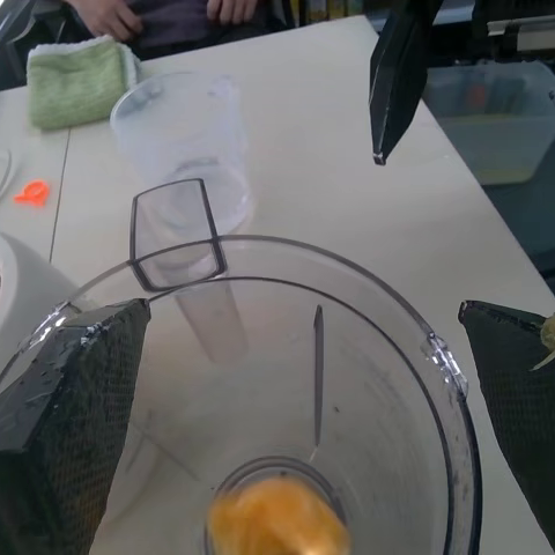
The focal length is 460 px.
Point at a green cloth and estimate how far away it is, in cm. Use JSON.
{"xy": [75, 86], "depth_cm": 53.4}
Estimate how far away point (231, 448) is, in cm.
27.3
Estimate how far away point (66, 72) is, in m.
0.554
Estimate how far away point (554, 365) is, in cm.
6.8
